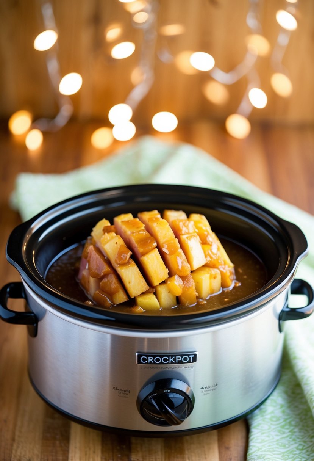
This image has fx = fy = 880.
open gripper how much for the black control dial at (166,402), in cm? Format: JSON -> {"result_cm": 6.0}
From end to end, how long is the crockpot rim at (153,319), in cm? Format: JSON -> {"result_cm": 29.2}
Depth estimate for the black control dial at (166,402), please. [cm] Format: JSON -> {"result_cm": 91.6}
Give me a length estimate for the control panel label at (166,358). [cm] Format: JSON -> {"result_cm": 6.3}
